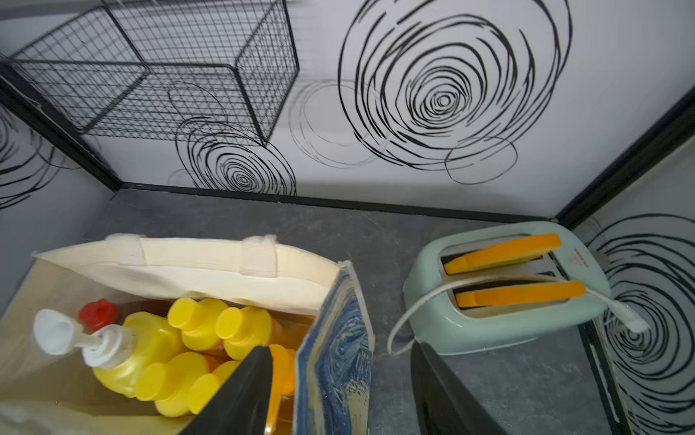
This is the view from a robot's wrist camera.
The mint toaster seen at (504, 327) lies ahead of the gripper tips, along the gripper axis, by 139 mm.
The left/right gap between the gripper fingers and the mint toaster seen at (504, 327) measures 190 mm right.
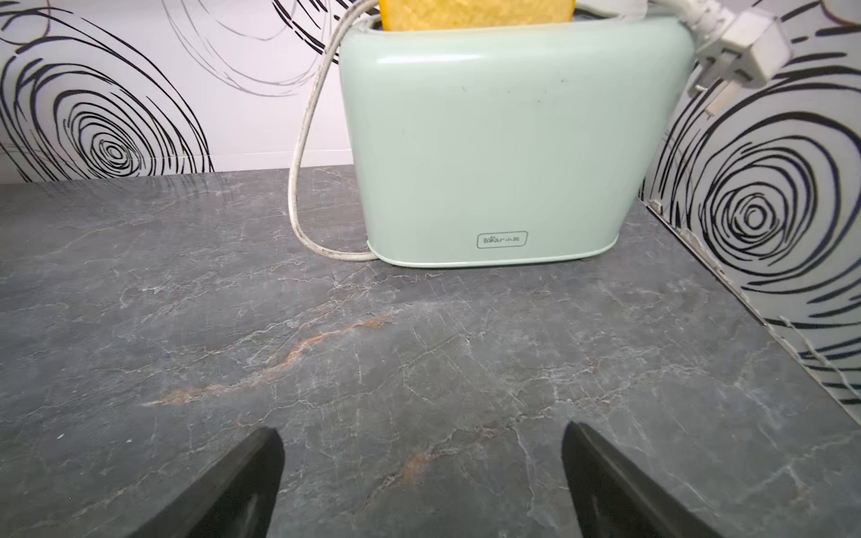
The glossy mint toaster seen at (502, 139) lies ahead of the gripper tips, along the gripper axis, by 133 mm.
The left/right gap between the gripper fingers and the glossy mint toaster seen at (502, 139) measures 47 mm right.
